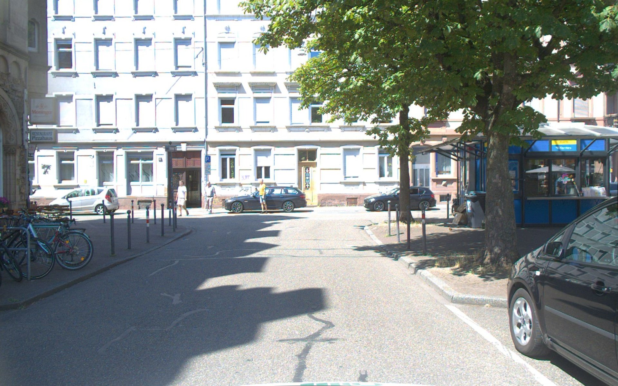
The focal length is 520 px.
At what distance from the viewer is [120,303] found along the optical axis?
7368mm

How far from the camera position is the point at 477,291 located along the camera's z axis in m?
7.36

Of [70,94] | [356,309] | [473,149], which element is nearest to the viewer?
[356,309]

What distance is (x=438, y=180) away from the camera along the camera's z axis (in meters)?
35.4

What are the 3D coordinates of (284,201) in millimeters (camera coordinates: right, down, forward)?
(-1755, 672, 30499)

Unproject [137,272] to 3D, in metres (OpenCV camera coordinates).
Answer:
(-3.38, 1.51, 9.95)

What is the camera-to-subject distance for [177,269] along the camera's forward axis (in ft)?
34.0

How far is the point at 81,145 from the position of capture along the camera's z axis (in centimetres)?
3473

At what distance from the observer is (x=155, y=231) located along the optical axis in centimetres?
1806

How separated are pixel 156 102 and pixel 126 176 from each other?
516 centimetres

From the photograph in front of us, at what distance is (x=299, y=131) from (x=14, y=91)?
70.0ft

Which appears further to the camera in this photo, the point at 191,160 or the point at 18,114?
the point at 191,160

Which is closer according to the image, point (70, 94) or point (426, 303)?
point (426, 303)

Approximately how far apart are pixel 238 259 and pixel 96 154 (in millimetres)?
27032

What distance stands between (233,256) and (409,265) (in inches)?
160

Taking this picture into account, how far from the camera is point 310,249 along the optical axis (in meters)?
12.9

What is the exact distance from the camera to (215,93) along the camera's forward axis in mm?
34927

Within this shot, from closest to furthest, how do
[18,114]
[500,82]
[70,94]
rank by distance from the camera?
[500,82], [18,114], [70,94]

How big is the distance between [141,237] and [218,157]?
62.5 ft

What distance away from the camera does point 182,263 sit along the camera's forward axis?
11.0m

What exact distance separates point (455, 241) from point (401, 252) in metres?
2.40

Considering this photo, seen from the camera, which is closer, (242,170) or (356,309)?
(356,309)

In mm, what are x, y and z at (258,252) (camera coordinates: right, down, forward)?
(-1326, 1423, 12432)
